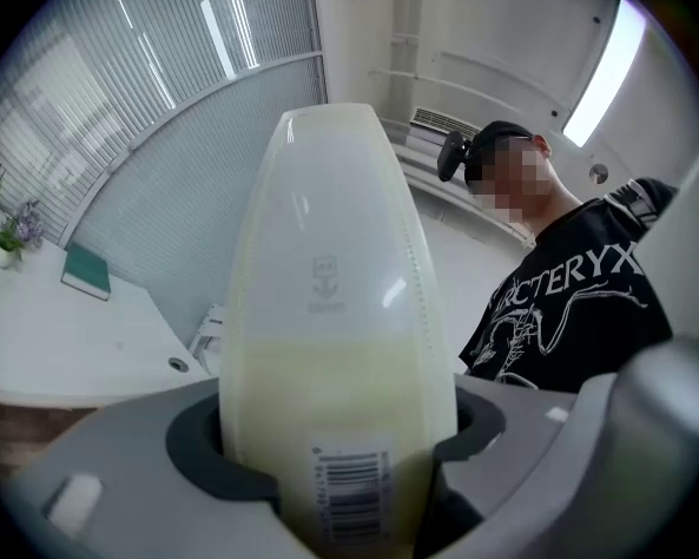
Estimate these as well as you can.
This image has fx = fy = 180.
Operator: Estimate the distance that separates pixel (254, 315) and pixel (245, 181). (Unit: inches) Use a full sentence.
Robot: Pixel (254, 315) and pixel (245, 181) are 43.8 in apart.
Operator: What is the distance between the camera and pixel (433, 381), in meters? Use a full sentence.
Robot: Pixel (433, 381) has a depth from the camera of 0.059 m.
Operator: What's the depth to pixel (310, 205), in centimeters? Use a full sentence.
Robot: In camera coordinates, pixel (310, 205) has a depth of 8.8 cm.
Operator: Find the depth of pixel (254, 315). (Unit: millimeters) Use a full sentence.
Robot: In this image, the depth of pixel (254, 315) is roughly 69 mm.
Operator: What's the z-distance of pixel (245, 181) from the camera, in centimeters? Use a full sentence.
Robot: Looking through the camera, pixel (245, 181) is about 85.3 cm away.
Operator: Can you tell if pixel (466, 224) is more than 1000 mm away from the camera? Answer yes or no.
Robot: yes
